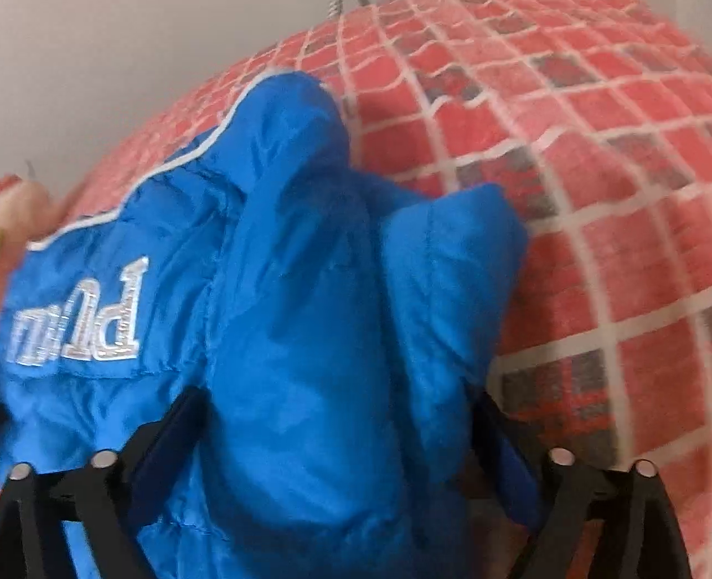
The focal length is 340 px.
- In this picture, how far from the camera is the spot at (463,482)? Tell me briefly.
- The distance between the lens and the spot at (463,482) is 9.7cm.
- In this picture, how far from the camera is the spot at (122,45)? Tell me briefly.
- The distance between the lens and the spot at (122,45) is 56.5cm.
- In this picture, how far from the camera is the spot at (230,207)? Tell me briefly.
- The distance between the lens and the spot at (230,207) is 14.3cm.
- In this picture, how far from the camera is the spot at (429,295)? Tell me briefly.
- The distance between the lens and the spot at (429,295) is 8.9cm.
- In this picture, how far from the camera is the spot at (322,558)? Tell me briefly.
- The distance between the lens and the spot at (322,558) is 6.0cm.
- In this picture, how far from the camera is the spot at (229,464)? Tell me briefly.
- The distance between the lens and the spot at (229,464) is 8.2cm.
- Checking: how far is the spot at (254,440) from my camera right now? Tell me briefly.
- The range from the camera to the spot at (254,440) is 8.1cm.
